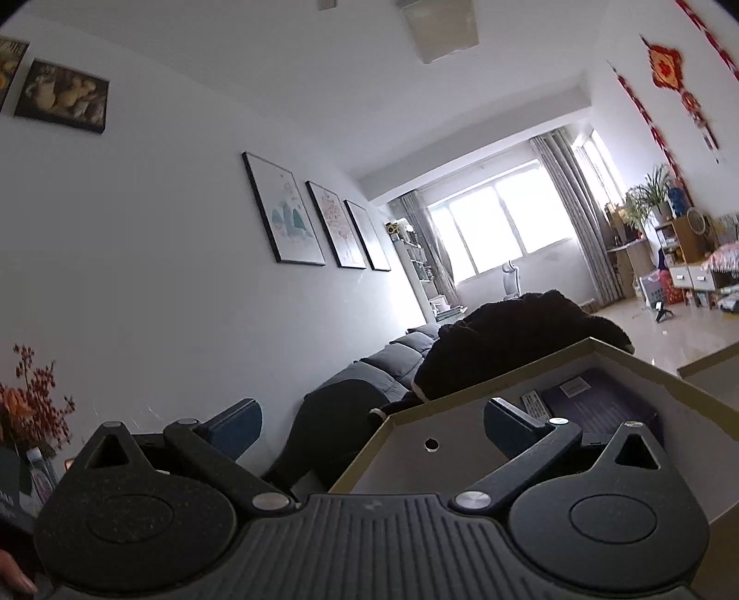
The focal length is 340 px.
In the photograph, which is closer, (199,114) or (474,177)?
(199,114)

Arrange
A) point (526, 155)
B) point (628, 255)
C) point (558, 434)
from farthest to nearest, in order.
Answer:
point (526, 155), point (628, 255), point (558, 434)

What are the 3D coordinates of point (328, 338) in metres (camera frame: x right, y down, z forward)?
(-0.243, 0.101, 1.811)

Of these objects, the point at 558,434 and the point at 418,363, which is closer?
the point at 558,434

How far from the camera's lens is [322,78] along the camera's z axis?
1.852 metres

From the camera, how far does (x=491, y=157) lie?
13.271ft

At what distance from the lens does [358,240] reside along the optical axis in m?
2.846

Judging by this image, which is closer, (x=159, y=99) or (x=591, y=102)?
(x=159, y=99)

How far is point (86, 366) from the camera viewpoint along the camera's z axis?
625 mm

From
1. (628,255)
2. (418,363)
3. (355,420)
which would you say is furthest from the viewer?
(628,255)

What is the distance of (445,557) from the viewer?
1.67 inches

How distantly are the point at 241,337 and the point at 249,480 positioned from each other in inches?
49.30

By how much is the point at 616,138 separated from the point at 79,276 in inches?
164.99

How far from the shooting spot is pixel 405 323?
320.0cm

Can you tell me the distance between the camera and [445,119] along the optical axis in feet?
9.417

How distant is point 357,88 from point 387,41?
47.0 centimetres

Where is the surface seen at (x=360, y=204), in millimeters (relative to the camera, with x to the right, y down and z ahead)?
(-140, -1122, 3272)

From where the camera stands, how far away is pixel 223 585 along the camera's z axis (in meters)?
0.035

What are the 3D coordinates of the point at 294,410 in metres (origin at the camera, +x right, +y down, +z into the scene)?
(-0.320, 0.369, 1.338)

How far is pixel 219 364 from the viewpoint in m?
1.078

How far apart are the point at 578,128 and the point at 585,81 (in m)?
0.797

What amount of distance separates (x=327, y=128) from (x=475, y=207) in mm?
2506

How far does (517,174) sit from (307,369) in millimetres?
3924
